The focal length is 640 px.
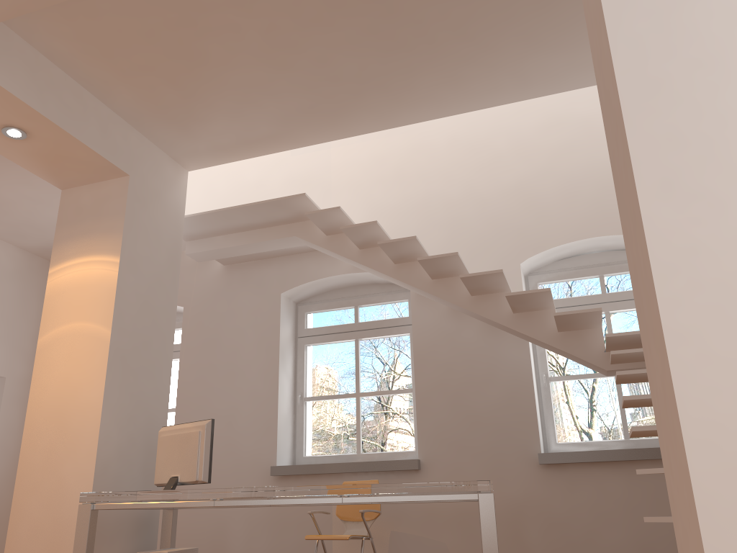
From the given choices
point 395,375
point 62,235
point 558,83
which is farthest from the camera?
point 395,375

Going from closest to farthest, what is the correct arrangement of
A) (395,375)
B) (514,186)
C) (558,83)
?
1. (558,83)
2. (514,186)
3. (395,375)

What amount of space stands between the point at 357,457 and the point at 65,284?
9.44 ft

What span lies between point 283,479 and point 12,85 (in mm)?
3698

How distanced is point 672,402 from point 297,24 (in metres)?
3.30

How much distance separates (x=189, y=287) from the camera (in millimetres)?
6611

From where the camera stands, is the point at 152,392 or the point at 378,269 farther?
the point at 378,269

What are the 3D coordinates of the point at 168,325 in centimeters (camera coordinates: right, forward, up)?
(-155, 493, -38)

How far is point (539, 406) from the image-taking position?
543cm

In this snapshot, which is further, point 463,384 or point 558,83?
point 463,384

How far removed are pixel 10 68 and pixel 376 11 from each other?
2.20 m

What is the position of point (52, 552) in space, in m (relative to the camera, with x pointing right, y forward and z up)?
(-1.94, 3.92, -1.70)

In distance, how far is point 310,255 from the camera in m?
6.25

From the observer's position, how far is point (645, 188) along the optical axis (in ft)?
4.53

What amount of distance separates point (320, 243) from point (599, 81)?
3715 millimetres

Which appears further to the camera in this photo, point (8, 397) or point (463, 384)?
point (8, 397)

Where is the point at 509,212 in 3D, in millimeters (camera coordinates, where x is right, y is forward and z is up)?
(1266, 5712, 576)

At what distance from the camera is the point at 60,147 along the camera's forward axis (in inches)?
171

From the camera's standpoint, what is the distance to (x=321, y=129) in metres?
4.93

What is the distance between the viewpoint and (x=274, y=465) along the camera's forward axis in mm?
5678

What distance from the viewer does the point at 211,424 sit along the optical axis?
388cm

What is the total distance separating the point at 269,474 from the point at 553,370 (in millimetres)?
3407

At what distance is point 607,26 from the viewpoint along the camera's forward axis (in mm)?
1536
